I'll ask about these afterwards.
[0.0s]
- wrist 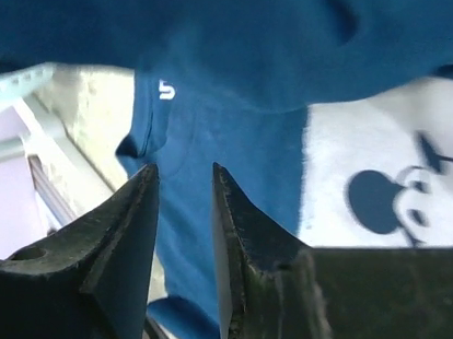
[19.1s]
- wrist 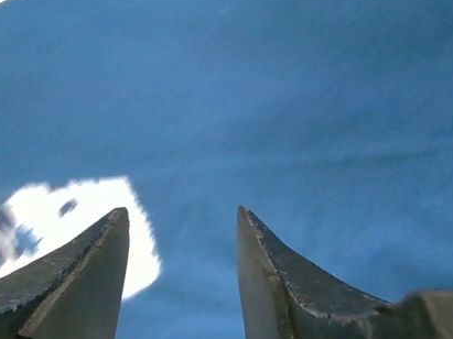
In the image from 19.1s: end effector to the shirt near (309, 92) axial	10.2 cm
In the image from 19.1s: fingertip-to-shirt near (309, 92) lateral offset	6.6 cm to the right
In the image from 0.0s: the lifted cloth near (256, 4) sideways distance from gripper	2.7 cm to the right
